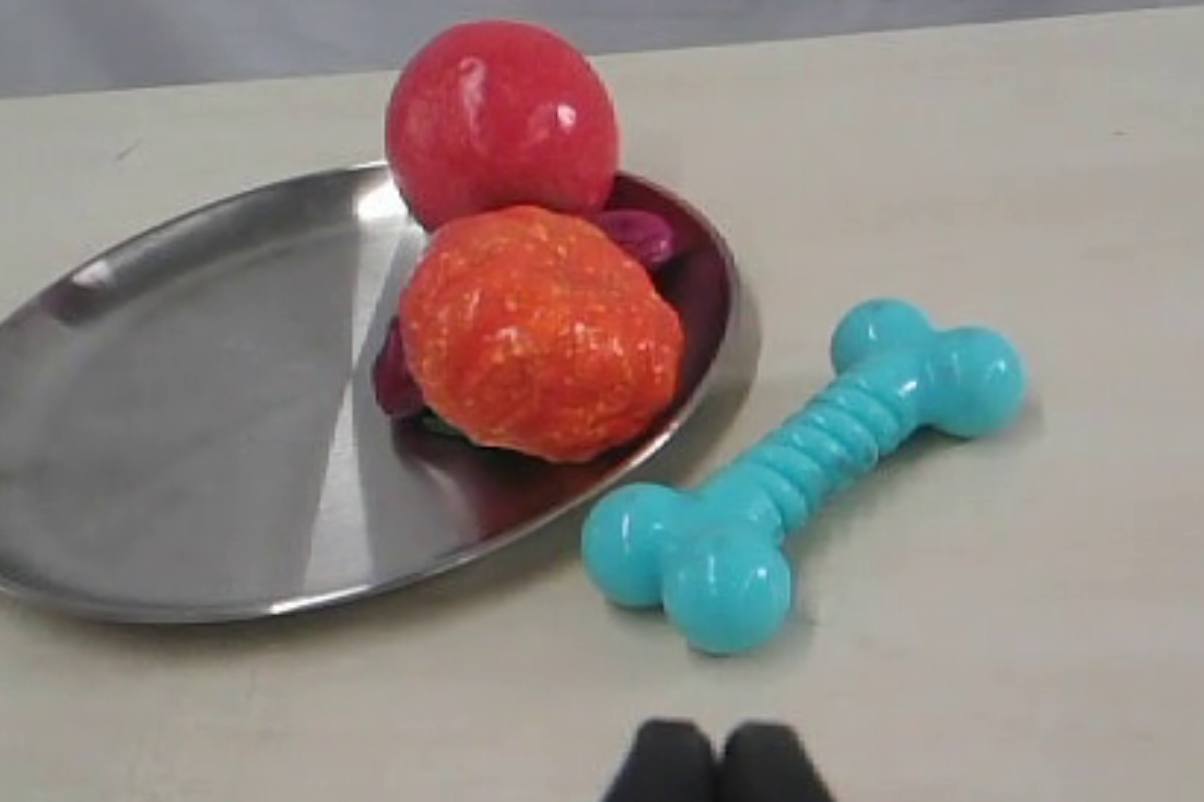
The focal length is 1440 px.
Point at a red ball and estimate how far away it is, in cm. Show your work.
Location: (500, 113)
Opposite edges: (385, 131), (613, 109)
Apparent size = sqrt((613 - 385)^2 + (131 - 109)^2) = 229 px
Real size: about 7.9 cm
Distance = focal length * real size / apparent size = 1440 * 7.9 / 229 = 49.7 cm
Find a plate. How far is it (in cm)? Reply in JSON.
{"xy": [168, 450], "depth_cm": 46.1}
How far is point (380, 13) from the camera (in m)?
1.113
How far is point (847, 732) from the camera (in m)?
0.333
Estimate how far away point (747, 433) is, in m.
0.431
